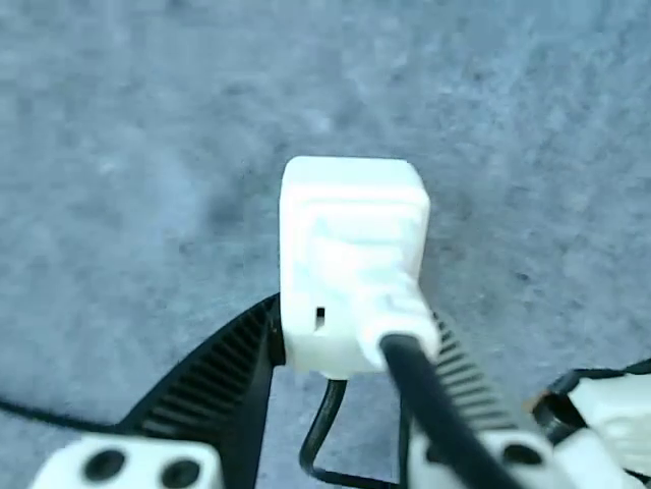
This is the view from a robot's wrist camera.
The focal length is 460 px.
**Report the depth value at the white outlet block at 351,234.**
I'd say 3.9 in.

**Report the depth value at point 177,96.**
I'd say 4.9 in.

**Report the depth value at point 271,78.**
I'd say 4.8 in.

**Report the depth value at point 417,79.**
I'd say 4.7 in.

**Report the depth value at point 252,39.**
I'd say 4.6 in.

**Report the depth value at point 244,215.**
I'd say 5.5 in.

